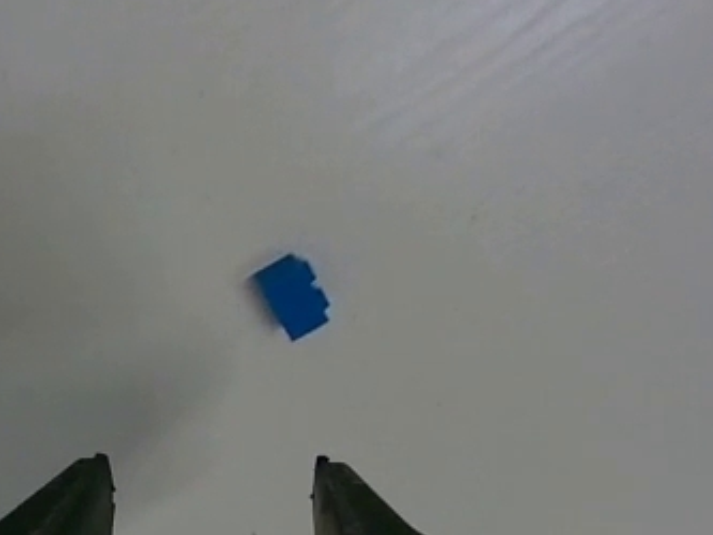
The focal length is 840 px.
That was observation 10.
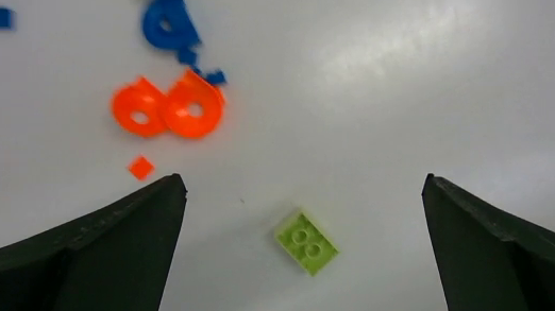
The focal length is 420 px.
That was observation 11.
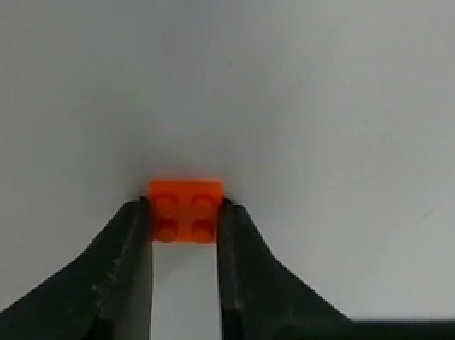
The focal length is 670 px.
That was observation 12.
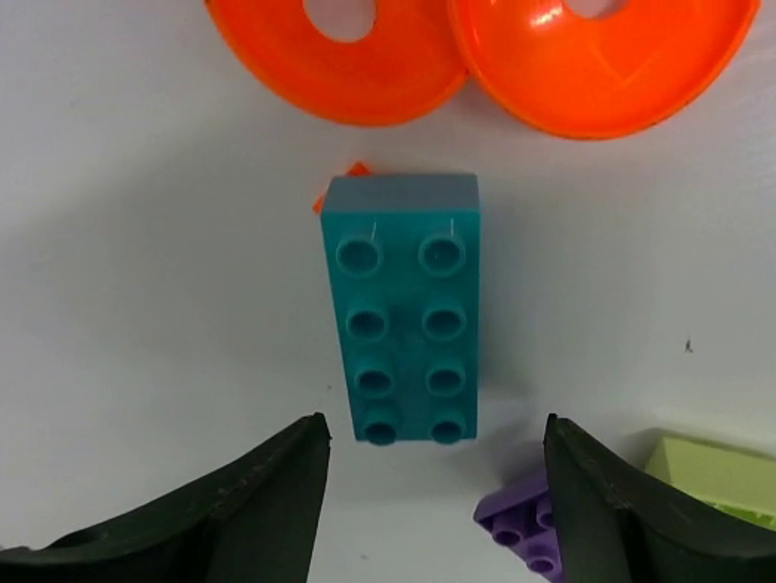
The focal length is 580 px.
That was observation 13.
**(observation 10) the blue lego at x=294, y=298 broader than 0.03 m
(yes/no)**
no

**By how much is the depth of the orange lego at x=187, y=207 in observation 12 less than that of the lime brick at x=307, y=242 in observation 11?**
0.197 m

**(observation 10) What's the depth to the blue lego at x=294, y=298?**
0.182 m

